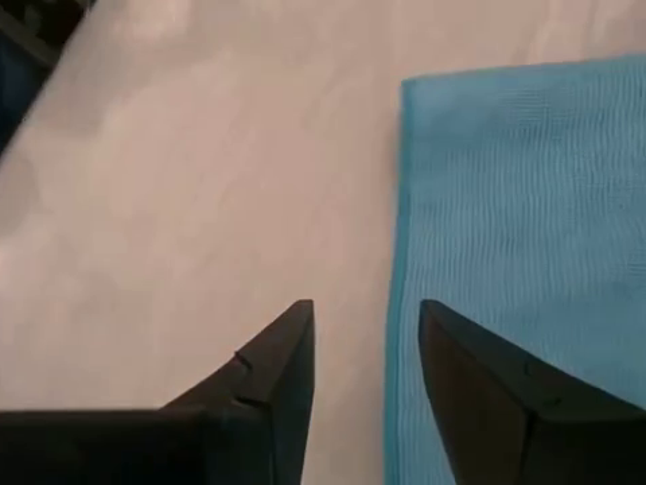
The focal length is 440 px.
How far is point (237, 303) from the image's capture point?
0.19 m

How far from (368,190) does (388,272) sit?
39 millimetres

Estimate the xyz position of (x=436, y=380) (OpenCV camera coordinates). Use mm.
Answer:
(24, 29, 90)

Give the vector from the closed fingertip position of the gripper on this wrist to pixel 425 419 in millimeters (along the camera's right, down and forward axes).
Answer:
(25, 43, 44)

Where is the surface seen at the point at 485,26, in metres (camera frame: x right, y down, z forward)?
(0.078, -0.104, 0.209)

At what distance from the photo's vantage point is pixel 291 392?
7.2 centimetres

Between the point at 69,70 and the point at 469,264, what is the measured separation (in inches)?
9.70

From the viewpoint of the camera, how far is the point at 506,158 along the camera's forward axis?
171 millimetres

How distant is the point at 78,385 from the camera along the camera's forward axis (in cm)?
19.6

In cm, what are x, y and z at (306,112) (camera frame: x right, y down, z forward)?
(-0.8, -6.3, 21.4)

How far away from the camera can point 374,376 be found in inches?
6.68

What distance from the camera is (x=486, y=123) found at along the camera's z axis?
0.17m

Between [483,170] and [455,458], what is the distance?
12.1 cm

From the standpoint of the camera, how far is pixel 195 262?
20.1 centimetres

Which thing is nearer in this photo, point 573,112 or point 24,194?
point 573,112

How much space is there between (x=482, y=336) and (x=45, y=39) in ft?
0.93

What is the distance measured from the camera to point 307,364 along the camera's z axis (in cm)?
8.9

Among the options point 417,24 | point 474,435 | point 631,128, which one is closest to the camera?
point 474,435

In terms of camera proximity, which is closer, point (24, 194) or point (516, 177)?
point (516, 177)

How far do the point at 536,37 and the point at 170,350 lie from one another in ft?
0.72

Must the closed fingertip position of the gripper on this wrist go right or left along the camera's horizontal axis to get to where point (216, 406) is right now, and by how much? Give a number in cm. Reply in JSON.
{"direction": "left", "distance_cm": 2.5}

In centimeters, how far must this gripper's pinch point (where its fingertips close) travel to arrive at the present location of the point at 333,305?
7.4

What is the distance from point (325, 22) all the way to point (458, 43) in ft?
0.23

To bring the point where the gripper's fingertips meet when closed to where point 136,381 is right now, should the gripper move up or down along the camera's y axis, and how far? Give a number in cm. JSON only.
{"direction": "down", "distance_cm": 4.2}

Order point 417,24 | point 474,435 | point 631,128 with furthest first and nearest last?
point 417,24
point 631,128
point 474,435

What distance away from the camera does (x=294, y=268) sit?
191mm
